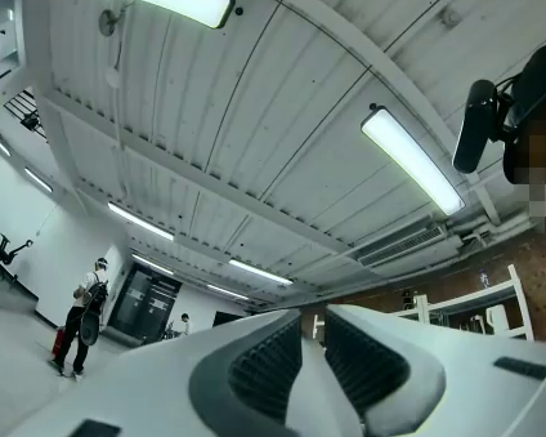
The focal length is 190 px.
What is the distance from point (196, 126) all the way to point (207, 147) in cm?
25.6

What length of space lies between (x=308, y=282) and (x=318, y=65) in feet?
15.14

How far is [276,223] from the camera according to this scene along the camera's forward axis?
253.9 cm

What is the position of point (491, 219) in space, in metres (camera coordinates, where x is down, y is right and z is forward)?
(0.040, 2.664, 1.516)

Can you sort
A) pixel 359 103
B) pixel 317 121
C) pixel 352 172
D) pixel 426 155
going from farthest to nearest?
pixel 352 172, pixel 317 121, pixel 359 103, pixel 426 155

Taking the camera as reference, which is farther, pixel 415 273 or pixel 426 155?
pixel 415 273

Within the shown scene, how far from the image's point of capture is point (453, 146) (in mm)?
1073

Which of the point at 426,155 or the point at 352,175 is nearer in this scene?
the point at 426,155

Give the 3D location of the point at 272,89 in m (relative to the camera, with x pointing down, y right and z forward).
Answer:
(-1.021, -0.039, 1.401)

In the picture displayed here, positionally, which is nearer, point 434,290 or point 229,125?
point 229,125

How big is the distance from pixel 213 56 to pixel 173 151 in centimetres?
127.2

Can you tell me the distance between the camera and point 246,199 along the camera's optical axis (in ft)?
8.13

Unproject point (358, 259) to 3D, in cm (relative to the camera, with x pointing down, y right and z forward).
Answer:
(66.1, 131.9, 283.2)

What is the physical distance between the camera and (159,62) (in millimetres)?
1385

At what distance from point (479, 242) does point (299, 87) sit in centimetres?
291.4

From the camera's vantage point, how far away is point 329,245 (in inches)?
110.37

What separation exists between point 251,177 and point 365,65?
1612mm

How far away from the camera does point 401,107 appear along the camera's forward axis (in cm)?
118.7

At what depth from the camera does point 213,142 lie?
199.4cm

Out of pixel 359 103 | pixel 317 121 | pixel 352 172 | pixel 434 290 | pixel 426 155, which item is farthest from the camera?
pixel 434 290

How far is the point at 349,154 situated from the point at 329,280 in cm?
349.6

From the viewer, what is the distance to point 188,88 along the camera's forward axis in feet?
5.08

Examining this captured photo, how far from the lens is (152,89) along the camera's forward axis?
5.299ft
